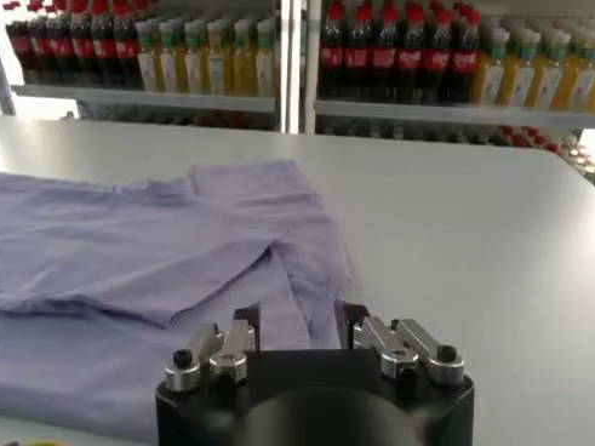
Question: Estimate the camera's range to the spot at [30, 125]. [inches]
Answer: 27.2 in

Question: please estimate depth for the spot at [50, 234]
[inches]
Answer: 15.1 in

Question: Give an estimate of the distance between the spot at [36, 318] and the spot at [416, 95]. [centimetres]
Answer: 104.9 cm

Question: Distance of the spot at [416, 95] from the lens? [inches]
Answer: 43.3 in

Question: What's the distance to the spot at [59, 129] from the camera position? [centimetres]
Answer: 67.6 cm

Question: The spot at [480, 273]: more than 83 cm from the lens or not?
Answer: no

